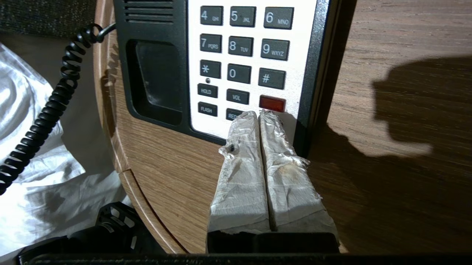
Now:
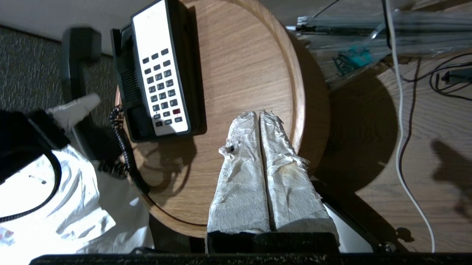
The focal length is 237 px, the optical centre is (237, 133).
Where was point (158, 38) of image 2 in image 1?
out of view
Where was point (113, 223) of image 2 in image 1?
[82, 171]
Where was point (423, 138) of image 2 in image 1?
out of view
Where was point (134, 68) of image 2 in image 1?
out of view
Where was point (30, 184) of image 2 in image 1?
out of view
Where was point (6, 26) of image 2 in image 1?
out of view
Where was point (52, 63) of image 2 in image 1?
out of view
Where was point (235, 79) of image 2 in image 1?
out of view
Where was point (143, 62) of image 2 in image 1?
out of view
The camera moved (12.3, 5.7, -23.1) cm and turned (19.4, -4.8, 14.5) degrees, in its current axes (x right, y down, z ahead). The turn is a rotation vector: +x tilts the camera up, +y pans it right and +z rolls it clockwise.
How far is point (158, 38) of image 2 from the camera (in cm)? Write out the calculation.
Same point in image 1: out of view, so can't triangulate
Depth ≈ 35.5 cm
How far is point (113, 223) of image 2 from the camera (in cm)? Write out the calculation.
Same point in image 1: (82, 171)
Lens distortion: small
Without the rotation = (82, 171) rotated by (-19.4, 4.8, -14.5) degrees = (115, 298)
Shift in y = 298 - 223 = 75 px
Pixels from centre = 298 - 133 = 165 px
Depth = (focal length * move down - pixels from centre * move ahead) / shift = (237 * 5.7 - 165 * (-23.1)) / 75 = (1350.9 - (-3811.5)) / 75 = 5162.4 / 75 = 68.8 cm
